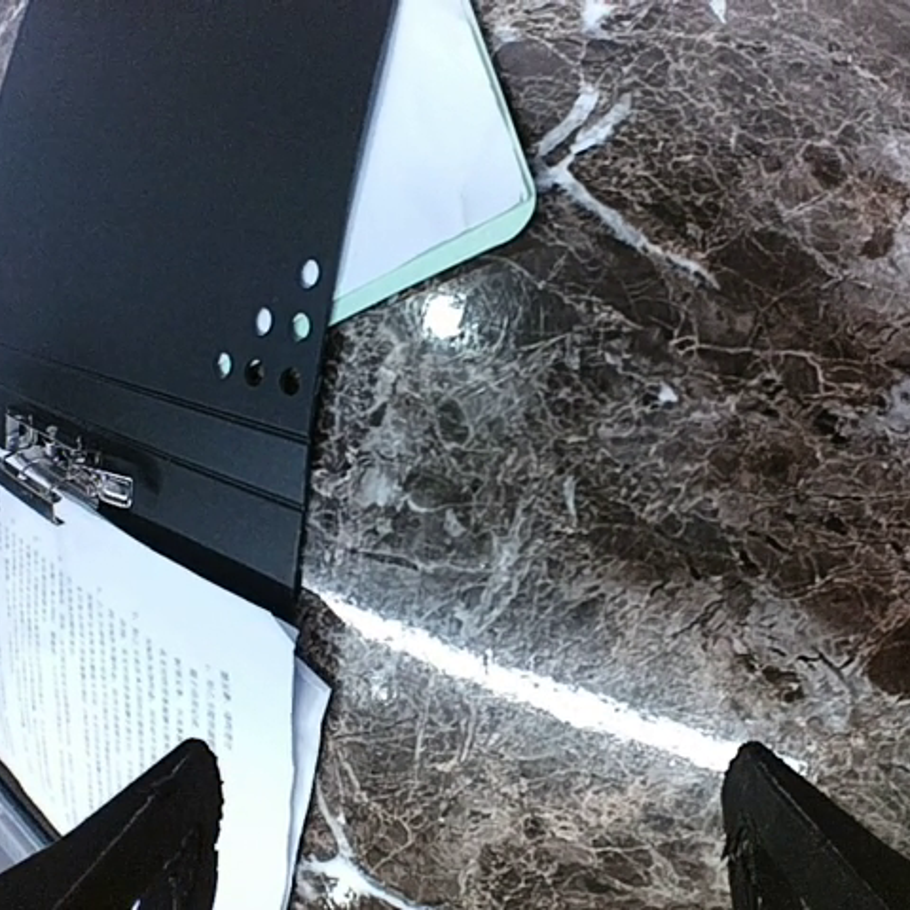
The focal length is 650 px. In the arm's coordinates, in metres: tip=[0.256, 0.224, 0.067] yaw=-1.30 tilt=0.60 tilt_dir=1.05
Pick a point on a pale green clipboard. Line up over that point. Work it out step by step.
Pale green clipboard: pixel (452, 171)
Spot straight below the gripper: (581, 669)
Error right in the image ≈ -0.029 m
Error up in the image ≈ 0.120 m
Image right, in the arm's axes = (cos(yaw), sin(yaw)) = (cos(-1.30), sin(-1.30)) = (0.267, -0.964)
Image up, in the arm's axes = (-sin(yaw), cos(yaw)) = (0.964, 0.267)
Move = error right * image right + error up * image up = -0.029 * (0.267, -0.964) + 0.120 * (0.964, 0.267) = (0.108, 0.060) m
New position = tip + move = (0.256, 0.224) + (0.108, 0.060) = (0.364, 0.284) m
Length of the move = sqrt(0.108^2 + 0.060^2) = 0.124 m
Lined up before the move (within 0.02 m)? 0.124 >= 0.02, so no
